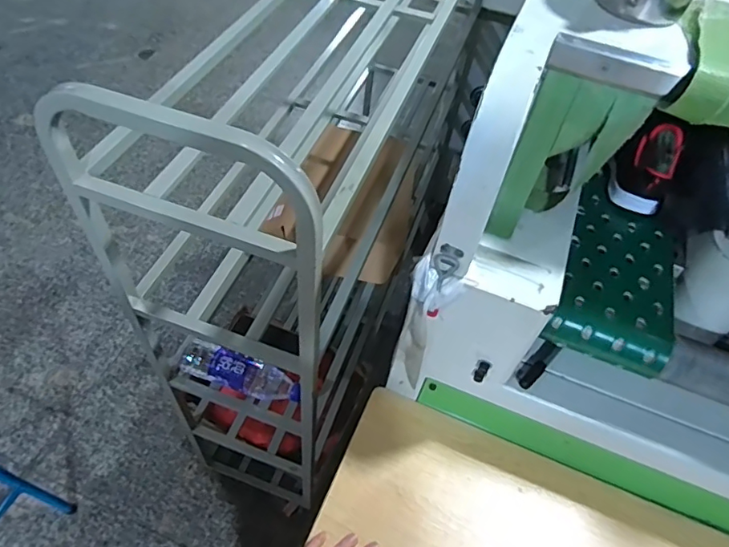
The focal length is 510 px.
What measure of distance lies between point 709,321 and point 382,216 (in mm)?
499

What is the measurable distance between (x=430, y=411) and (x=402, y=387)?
0.054 meters

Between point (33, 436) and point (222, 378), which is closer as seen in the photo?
point (222, 378)

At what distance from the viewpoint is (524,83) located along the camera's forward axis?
426 mm

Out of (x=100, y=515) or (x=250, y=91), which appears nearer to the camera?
(x=250, y=91)

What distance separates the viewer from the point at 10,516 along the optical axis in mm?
1258

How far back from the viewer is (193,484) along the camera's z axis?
52.76 inches

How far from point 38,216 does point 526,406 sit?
1914 millimetres

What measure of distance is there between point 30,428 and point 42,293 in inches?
19.33

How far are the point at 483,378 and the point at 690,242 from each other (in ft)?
1.128

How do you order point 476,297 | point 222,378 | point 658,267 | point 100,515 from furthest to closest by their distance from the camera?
point 100,515 → point 222,378 → point 658,267 → point 476,297

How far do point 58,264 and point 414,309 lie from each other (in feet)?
5.335

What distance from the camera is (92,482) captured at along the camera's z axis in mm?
1342

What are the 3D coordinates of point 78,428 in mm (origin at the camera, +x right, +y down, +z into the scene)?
(-814, 441, 1426)

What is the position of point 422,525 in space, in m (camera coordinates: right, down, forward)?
(0.076, 0.331, 0.669)

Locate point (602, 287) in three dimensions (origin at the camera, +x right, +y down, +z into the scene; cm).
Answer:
(28.8, 1.7, 62.0)

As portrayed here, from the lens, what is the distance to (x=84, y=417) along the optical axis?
144.1cm

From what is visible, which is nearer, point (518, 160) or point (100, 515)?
point (518, 160)

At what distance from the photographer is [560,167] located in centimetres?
67.1

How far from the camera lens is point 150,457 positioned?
1375mm

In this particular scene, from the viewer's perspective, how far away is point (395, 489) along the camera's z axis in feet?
2.269

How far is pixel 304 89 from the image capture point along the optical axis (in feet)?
3.578

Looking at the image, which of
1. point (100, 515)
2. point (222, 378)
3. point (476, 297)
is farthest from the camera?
point (100, 515)
